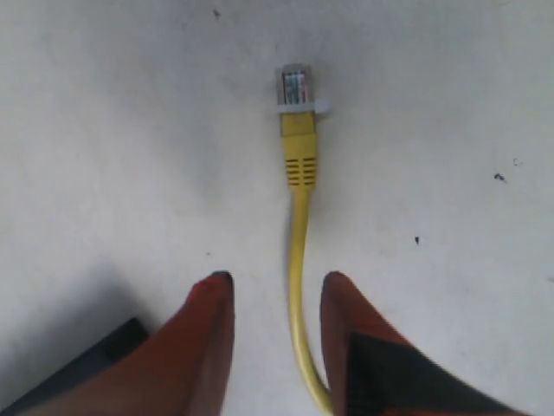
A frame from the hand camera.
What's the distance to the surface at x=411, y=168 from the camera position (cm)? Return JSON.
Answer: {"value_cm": 14.0}
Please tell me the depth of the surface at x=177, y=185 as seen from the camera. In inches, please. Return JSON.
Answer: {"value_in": 5.9}
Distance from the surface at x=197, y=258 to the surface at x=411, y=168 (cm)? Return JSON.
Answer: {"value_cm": 8.0}
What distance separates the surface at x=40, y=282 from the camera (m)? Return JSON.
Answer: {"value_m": 0.160}
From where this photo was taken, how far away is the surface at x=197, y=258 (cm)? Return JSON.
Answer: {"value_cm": 15.2}
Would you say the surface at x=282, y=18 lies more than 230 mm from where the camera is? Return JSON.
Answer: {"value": false}
